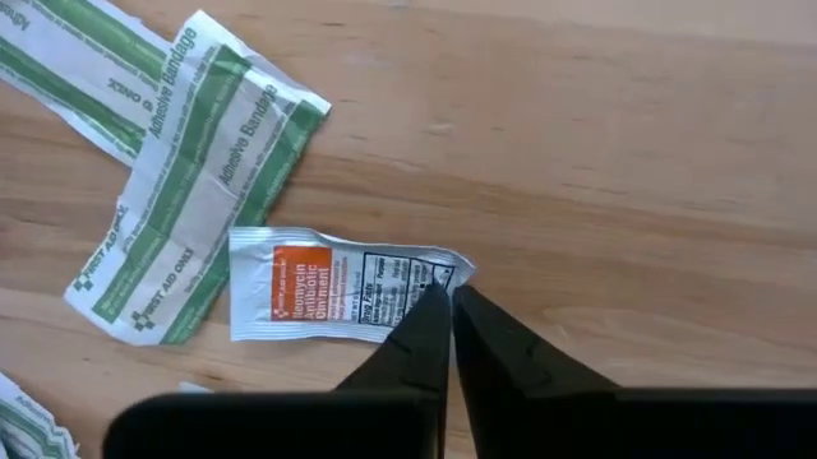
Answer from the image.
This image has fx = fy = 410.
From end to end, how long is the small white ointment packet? 0.058 meters
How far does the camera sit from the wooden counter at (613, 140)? 0.085 meters
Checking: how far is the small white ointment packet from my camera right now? 0.102 meters
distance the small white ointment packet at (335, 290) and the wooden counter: 0.071 meters
